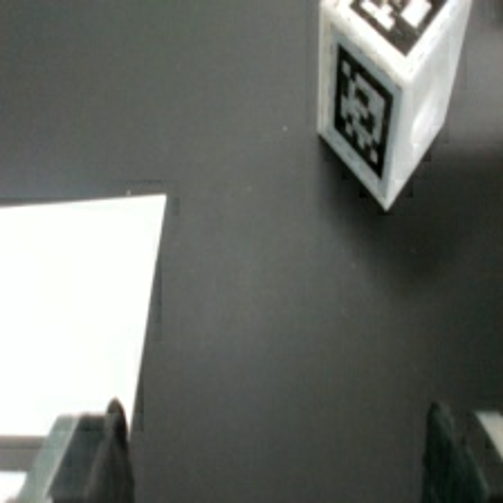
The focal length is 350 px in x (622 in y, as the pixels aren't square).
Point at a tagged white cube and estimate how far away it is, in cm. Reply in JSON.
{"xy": [389, 68], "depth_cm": 9.6}
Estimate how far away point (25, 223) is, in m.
0.137
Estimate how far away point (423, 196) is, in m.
0.116
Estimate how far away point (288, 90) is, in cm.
14.2
